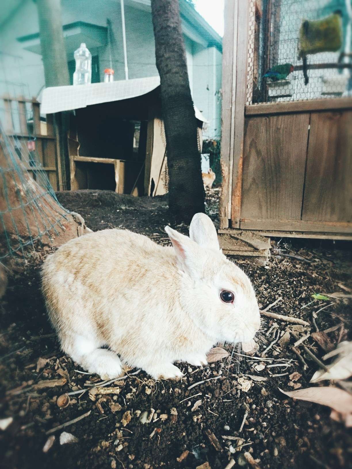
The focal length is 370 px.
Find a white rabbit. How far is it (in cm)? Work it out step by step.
Position in the image: (147, 299)
Endpoints: (46, 299), (254, 299)
Apparent size = 254 - 46 = 208 px
Real size: about 29.7 cm
Depth = focal length * real size / apparent size = 370 * 29.7 / 208 = 52.8 cm
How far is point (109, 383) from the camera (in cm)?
51.6
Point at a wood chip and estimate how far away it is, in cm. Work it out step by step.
Position in the image: (68, 423)
Endpoints: (45, 434), (91, 411)
Apparent size = sqrt((91 - 45)^2 + (434 - 411)^2) = 51 px
Real size: about 5.7 cm
Depth = focal length * real size / apparent size = 370 * 5.7 / 51 = 41.4 cm
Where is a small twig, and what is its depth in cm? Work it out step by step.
Position in the image: (263, 359)
Endpoints: (234, 354), (296, 360)
Apparent size = sqrt((296 - 234)^2 + (360 - 354)^2) = 62 px
Real size: about 9.1 cm
Depth = focal length * real size / apparent size = 370 * 9.1 / 62 = 54.3 cm
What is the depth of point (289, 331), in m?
0.57
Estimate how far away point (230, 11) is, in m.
0.67
